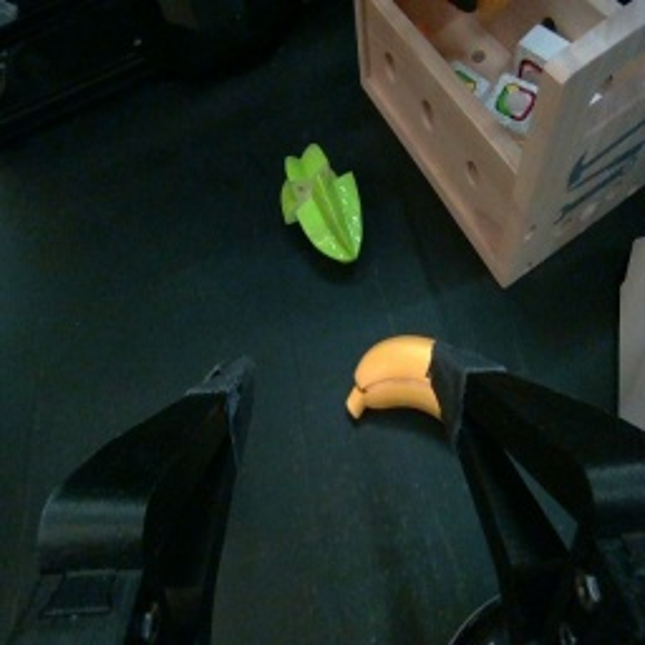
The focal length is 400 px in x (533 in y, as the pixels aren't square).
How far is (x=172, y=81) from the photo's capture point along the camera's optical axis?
1.557 feet

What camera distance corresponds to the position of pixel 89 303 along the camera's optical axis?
14.33 inches

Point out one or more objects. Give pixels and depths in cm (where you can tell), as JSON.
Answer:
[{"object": "black tabletop", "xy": [152, 255], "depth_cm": 37.1}, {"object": "green leafy toy", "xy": [323, 205]}]

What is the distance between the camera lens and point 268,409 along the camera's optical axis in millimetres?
291

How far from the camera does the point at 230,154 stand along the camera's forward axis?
1.332 ft

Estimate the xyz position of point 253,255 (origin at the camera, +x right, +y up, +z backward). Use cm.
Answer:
(-6.3, 4.3, -34.9)

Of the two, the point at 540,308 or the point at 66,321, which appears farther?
the point at 66,321

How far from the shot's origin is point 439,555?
23.5 cm

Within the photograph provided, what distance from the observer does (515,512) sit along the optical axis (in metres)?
0.107

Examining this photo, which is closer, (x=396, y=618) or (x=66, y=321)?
(x=396, y=618)

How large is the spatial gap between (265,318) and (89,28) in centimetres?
44.5

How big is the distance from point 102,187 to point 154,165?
0.062m

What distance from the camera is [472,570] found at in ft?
0.749

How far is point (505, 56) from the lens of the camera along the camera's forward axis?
344 millimetres

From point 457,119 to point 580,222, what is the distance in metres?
0.109

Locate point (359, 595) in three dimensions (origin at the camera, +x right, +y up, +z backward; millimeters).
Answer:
(21, -123, -235)

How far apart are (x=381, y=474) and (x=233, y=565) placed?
106 millimetres
